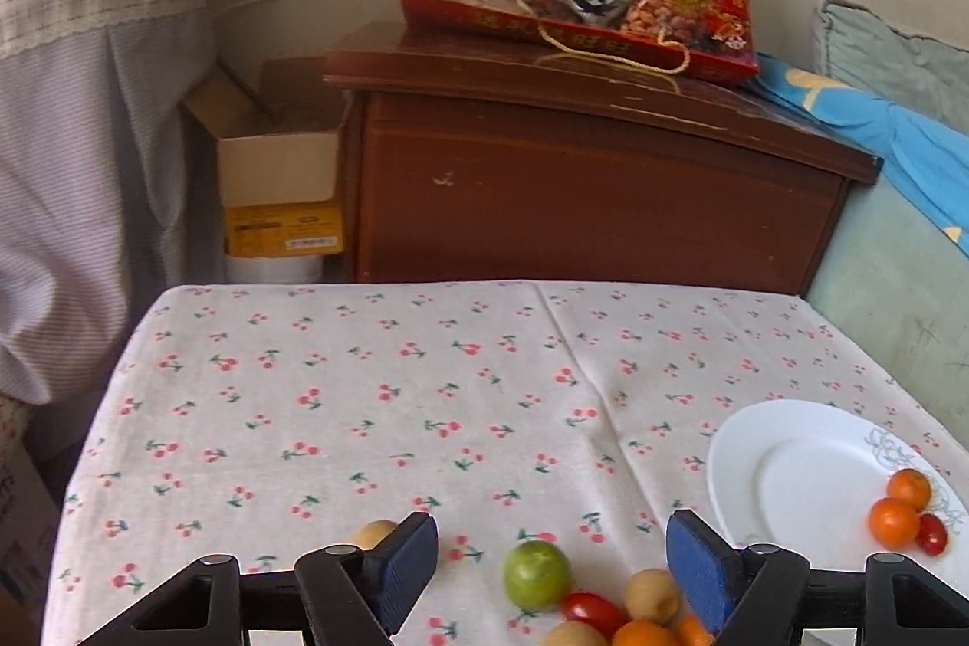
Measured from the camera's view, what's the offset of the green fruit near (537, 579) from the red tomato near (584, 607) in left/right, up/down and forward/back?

Left 0.7 inches; up 0.5 inches; back 0.2 inches

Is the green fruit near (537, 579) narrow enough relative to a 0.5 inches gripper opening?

Nope

